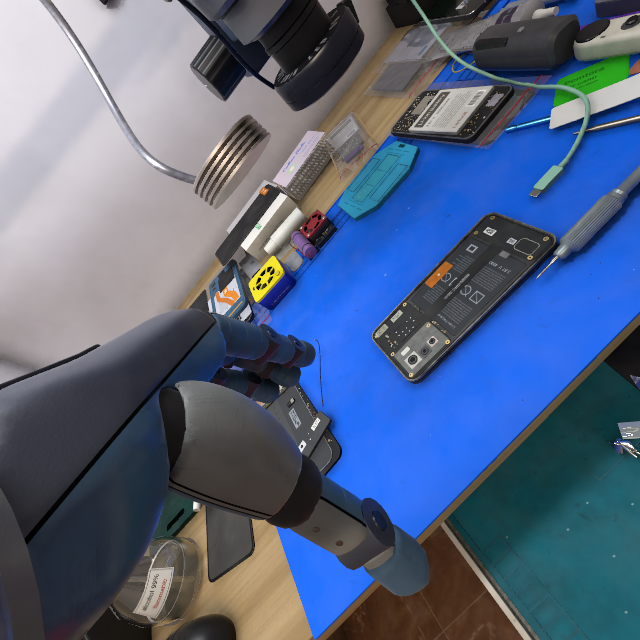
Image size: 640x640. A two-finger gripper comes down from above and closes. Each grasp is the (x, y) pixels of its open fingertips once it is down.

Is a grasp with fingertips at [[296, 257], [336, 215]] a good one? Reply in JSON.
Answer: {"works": true}

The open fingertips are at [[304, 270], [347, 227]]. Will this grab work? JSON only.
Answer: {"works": false, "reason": "slips"}

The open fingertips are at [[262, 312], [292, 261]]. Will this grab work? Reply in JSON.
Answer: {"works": true}

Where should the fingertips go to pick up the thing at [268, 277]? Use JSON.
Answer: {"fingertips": [[258, 305], [295, 265]]}

